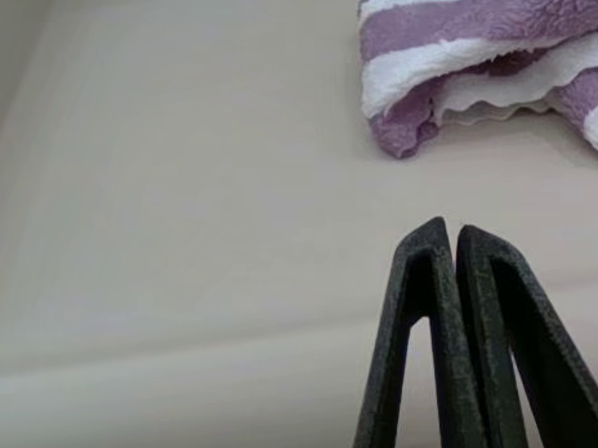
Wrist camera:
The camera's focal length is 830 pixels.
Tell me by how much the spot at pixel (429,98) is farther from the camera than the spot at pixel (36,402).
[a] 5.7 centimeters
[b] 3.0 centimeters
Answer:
[a]
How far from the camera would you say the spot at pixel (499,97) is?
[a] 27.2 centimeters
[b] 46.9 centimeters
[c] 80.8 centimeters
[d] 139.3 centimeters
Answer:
[a]
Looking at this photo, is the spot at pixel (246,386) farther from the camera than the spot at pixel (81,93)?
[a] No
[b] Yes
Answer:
[a]
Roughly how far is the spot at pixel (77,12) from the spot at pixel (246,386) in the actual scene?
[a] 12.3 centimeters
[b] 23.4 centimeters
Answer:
[b]
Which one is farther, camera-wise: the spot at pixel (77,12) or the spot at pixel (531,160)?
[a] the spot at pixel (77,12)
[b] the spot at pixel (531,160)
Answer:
[a]
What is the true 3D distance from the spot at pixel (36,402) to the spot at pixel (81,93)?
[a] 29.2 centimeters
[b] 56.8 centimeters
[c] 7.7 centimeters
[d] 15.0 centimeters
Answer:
[d]
